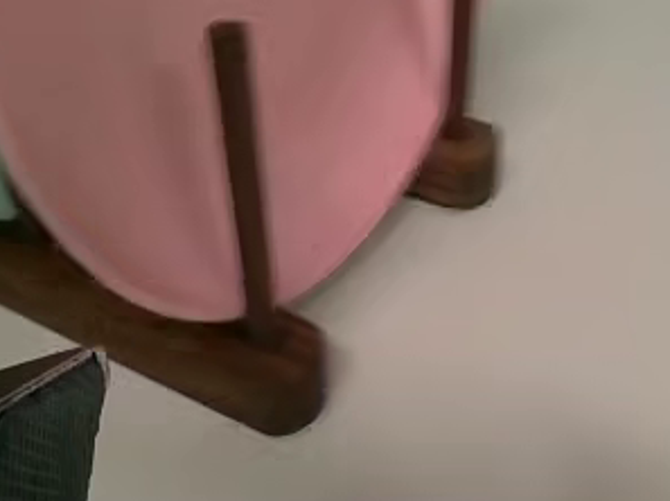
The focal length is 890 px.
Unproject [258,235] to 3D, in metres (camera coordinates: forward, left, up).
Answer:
(0.199, 0.017, 0.003)

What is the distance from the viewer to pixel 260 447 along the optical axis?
0.221m

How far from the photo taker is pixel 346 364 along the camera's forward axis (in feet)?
0.792

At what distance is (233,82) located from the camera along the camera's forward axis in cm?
17.6

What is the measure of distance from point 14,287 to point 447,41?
0.487 ft

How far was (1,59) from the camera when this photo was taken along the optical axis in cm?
14.8

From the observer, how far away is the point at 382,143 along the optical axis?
270 millimetres

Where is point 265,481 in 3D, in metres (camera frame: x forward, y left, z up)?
(0.213, 0.017, -0.056)

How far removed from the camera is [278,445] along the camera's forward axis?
0.221m

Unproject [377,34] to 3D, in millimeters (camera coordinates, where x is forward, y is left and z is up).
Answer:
(269, -13, 64)

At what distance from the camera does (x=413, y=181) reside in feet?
0.959

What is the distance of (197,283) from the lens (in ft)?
0.675

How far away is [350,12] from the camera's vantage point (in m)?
0.259
